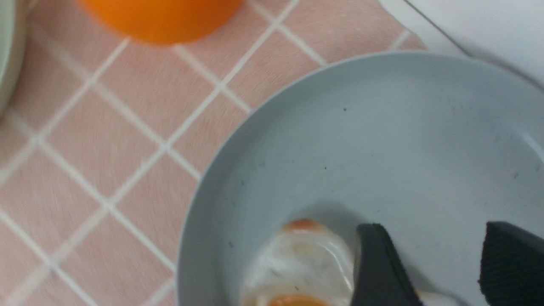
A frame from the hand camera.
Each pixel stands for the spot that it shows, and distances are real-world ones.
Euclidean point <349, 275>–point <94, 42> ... 6.4 inches.
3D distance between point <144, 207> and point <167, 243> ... 0.8 inches.
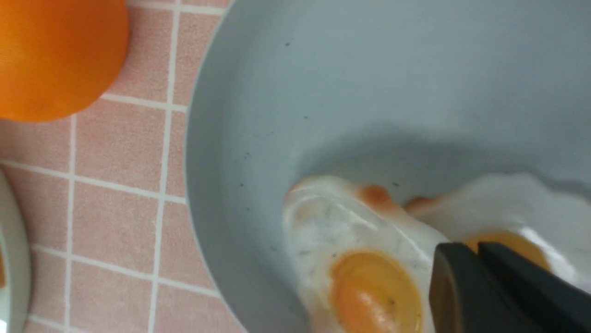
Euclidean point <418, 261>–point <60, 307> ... 7.2 inches.
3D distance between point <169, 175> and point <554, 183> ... 6.1 inches.
